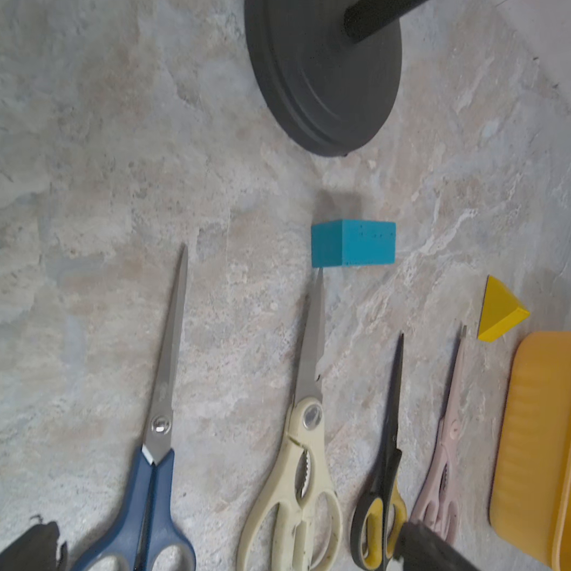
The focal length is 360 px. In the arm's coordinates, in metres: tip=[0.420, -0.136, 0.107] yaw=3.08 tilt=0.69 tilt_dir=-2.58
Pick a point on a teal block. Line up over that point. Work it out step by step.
Teal block: at (348, 242)
Going straight down, the gripper lands at: (124, 429)
Gap right in the image ≈ 0.122 m
Gap up in the image ≈ 0.087 m
Image right, in the arm's axes = (cos(yaw), sin(yaw)) = (cos(3.08), sin(3.08)) = (-0.998, 0.062)
Image up, in the arm's axes = (-sin(yaw), cos(yaw)) = (-0.062, -0.998)
Move = gap right × image right + gap up × image up = 0.122 × (-0.998, 0.062) + 0.087 × (-0.062, -0.998) = (-0.127, -0.079) m
Target = tip + move = (0.420, -0.136) + (-0.127, -0.079) = (0.293, -0.215) m
Length of the move = √((-0.127)² + (-0.079)²) = 0.150 m
Lined up before moving (within 0.02 m)? 0.150 ≥ 0.02, so no
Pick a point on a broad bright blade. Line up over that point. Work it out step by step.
Broad bright blade: at (161, 408)
Going straight down, the gripper lands at: (124, 429)
Gap right in the image ≈ 0.017 m
Gap up in the image ≈ 0.008 m
Image right, in the arm's axes = (cos(yaw), sin(yaw)) = (cos(3.08), sin(3.08)) = (-0.998, 0.062)
Image up, in the arm's axes = (-sin(yaw), cos(yaw)) = (-0.062, -0.998)
Move = gap right × image right + gap up × image up = 0.017 × (-0.998, 0.062) + 0.008 × (-0.062, -0.998) = (-0.017, -0.007) m
Target = tip + move = (0.420, -0.136) + (-0.017, -0.007) = (0.403, -0.143) m
Length of the move = √((-0.017)² + (-0.007)²) = 0.018 m
Lined up before moving (within 0.02 m)? 0.018 < 0.02, so yes
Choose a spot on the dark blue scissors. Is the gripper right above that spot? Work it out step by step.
Dark blue scissors: at (143, 532)
Going straight down, the gripper lands at: (124, 429)
Gap right in the image ≈ 0.007 m
Gap up in the image ≈ -0.050 m
Image right, in the arm's axes = (cos(yaw), sin(yaw)) = (cos(3.08), sin(3.08)) = (-0.998, 0.062)
Image up, in the arm's axes = (-sin(yaw), cos(yaw)) = (-0.062, -0.998)
Move = gap right × image right + gap up × image up = 0.007 × (-0.998, 0.062) + (-0.050) × (-0.062, -0.998) = (-0.004, 0.050) m
Target = tip + move = (0.420, -0.136) + (-0.004, 0.050) = (0.416, -0.086) m
Length of the move = √((-0.004)² + 0.050²) = 0.050 m
Lined up (within 0.02 m)? 0.050 ≥ 0.02, so no
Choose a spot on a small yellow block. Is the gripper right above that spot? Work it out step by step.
Small yellow block: at (503, 314)
Going straight down, the gripper lands at: (124, 429)
Gap right in the image ≈ 0.347 m
Gap up in the image ≈ 0.041 m
Image right, in the arm's axes = (cos(yaw), sin(yaw)) = (cos(3.08), sin(3.08)) = (-0.998, 0.062)
Image up, in the arm's axes = (-sin(yaw), cos(yaw)) = (-0.062, -0.998)
Move = gap right × image right + gap up × image up = 0.347 × (-0.998, 0.062) + 0.041 × (-0.062, -0.998) = (-0.349, -0.019) m
Target = tip + move = (0.420, -0.136) + (-0.349, -0.019) = (0.071, -0.155) m
Length of the move = √((-0.349)² + (-0.019)²) = 0.350 m
Lined up (within 0.02 m)? 0.350 ≥ 0.02, so no
